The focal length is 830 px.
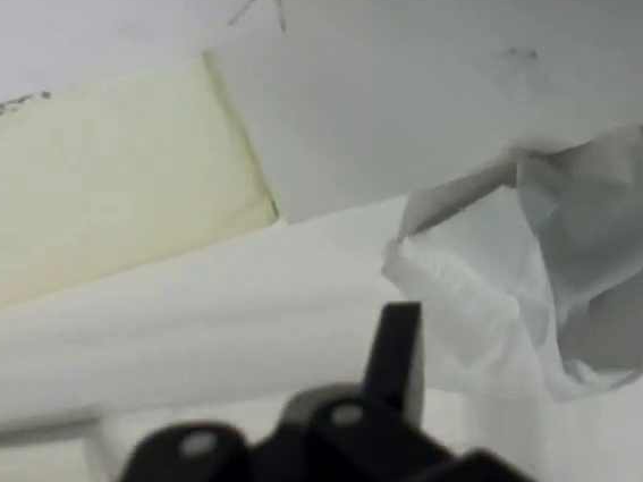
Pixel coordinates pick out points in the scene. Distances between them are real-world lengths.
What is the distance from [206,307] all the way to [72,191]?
3.32 inches

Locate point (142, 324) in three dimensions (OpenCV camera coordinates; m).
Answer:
(-0.070, 0.034, 0.355)

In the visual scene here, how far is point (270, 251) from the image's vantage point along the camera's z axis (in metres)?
0.339

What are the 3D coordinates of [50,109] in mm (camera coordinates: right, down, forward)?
(-80, -40, 275)

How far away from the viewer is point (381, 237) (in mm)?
335

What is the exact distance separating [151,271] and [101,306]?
2.6 cm

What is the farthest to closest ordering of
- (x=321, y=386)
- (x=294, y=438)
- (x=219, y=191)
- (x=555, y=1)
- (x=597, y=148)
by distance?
(x=321, y=386) → (x=597, y=148) → (x=219, y=191) → (x=555, y=1) → (x=294, y=438)

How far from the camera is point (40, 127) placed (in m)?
0.278

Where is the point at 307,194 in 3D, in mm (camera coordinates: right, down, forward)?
(-4, -15, 282)

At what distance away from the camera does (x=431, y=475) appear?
9.4 cm

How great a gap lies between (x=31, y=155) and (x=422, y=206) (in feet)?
0.450

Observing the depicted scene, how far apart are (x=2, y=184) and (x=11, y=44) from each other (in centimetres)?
4.5

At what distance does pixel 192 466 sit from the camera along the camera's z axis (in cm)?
10.7

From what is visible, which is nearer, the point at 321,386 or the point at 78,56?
the point at 78,56

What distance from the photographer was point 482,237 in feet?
1.024

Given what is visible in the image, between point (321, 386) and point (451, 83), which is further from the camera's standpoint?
point (321, 386)

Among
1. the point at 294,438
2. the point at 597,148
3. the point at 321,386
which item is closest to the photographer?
the point at 294,438

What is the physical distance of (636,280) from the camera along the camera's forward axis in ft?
1.117

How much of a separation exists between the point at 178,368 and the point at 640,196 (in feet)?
0.669

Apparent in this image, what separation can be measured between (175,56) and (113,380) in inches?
6.19

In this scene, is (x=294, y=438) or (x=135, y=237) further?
(x=135, y=237)

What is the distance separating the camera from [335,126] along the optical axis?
10.69 inches

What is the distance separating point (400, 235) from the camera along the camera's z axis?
334 mm
